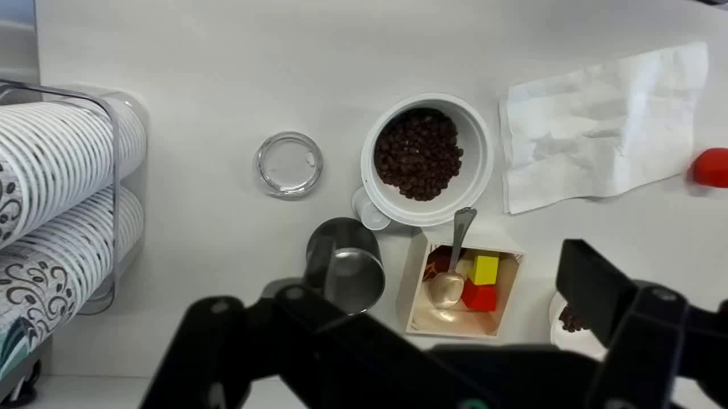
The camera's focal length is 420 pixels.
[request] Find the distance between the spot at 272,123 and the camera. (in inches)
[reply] Close to 19.3 in.
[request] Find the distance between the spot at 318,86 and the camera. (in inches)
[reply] Close to 19.0 in.
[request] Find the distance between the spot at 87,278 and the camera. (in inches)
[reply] Close to 14.7 in.
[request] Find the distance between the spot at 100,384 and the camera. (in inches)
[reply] Close to 22.4 in.
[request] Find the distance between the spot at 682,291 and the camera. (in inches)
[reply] Close to 26.3 in.
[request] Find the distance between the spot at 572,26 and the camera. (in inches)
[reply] Close to 19.8 in.
